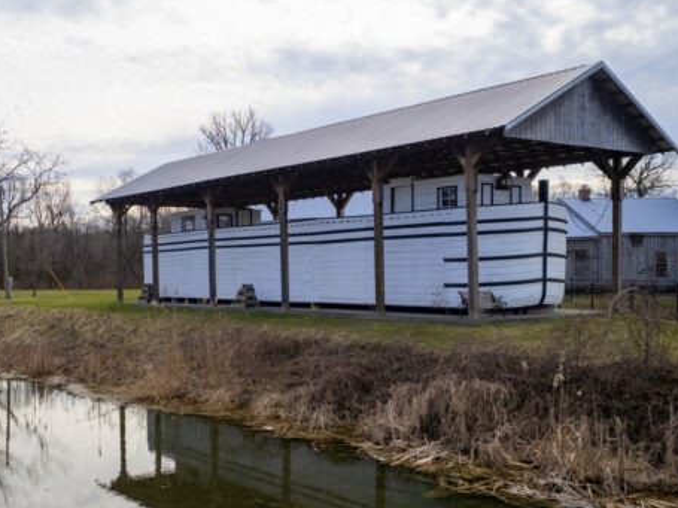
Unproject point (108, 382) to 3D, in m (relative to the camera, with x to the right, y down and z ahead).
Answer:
(-5.74, 3.18, 18.53)

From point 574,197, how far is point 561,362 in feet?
116

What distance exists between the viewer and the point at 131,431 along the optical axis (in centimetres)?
1403

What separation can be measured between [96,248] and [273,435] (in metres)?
59.6

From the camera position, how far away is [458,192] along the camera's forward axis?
66.5ft

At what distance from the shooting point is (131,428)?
1425 centimetres

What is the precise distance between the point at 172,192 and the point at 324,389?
16.0m

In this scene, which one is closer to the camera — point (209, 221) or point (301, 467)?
point (301, 467)

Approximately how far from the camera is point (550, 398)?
11212 mm

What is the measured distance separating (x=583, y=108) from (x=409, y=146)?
4601 mm

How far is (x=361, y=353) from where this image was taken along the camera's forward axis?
15.0 meters

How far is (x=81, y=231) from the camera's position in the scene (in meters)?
72.4

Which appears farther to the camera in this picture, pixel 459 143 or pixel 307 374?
pixel 459 143

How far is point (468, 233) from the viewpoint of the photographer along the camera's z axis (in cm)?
1733

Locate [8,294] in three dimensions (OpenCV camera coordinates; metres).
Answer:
(-16.77, 2.03, 37.64)

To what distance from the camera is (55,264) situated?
61.4m

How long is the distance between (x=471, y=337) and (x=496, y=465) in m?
5.05

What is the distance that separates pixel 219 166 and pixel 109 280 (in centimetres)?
3420

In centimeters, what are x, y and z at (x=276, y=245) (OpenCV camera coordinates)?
(-203, -29, 2456)

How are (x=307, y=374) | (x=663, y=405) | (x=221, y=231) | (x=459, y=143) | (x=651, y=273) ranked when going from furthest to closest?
(x=651, y=273) > (x=221, y=231) > (x=459, y=143) > (x=307, y=374) > (x=663, y=405)

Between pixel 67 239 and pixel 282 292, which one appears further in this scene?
pixel 67 239

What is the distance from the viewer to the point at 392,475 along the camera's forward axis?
10735 millimetres

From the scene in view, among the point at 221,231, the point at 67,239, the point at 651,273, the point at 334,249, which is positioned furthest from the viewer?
the point at 67,239
